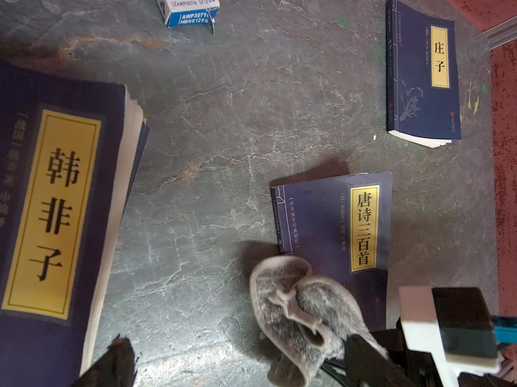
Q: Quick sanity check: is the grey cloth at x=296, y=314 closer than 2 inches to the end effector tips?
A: nope
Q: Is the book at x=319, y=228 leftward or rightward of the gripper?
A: right
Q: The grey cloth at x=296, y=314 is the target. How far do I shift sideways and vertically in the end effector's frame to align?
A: right by 48 millimeters, down by 74 millimeters
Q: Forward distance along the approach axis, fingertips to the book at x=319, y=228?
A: around 165 millimeters
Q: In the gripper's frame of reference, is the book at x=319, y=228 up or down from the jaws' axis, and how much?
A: down by 46 millimeters
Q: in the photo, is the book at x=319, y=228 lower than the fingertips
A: nope
